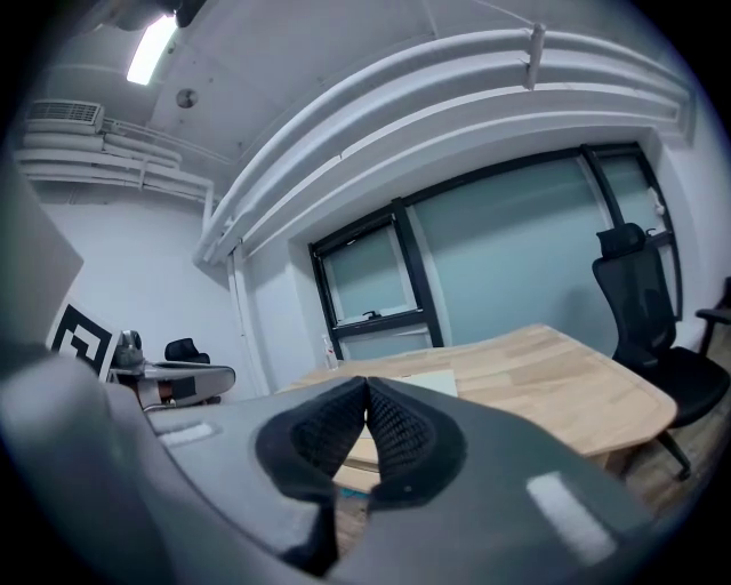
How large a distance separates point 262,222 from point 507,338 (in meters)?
1.956

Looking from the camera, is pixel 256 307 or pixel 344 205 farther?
pixel 256 307

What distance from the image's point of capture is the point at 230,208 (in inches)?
38.02

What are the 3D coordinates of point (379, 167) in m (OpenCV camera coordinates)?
(0.075, -0.830, 1.005)

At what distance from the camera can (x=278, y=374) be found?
161.1 cm

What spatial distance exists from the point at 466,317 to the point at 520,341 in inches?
21.17

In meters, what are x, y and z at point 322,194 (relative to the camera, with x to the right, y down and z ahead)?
(-0.363, -0.768, 1.238)

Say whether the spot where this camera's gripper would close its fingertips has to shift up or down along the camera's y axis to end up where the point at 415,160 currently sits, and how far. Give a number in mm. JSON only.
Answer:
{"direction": "up", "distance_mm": 860}

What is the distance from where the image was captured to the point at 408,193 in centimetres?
118.2

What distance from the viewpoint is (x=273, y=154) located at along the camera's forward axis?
727 millimetres

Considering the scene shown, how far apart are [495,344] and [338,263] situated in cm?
135.8

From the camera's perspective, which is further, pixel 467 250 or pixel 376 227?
pixel 376 227

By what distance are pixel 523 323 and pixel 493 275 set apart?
0.407 metres

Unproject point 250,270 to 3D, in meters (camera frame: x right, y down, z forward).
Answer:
(-1.325, -0.243, 1.716)

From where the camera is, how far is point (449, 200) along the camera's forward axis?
113.2cm

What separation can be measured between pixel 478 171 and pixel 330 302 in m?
1.621

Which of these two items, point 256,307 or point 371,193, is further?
point 256,307

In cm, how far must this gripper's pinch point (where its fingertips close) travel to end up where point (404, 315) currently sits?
121.4

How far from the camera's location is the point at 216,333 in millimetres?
1512

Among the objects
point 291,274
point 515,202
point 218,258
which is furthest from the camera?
point 218,258

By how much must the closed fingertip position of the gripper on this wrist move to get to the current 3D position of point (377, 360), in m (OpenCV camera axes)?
(0.060, 0.357, 0.880)

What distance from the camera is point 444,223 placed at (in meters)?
1.165

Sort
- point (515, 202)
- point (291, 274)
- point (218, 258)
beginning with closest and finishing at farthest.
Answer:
1. point (515, 202)
2. point (291, 274)
3. point (218, 258)

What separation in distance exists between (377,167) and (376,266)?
75.4cm

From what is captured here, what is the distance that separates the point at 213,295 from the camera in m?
1.575

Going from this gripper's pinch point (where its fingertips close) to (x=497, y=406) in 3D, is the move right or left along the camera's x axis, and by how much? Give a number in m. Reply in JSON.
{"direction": "right", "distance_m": 0.342}

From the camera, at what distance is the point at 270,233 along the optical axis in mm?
1534
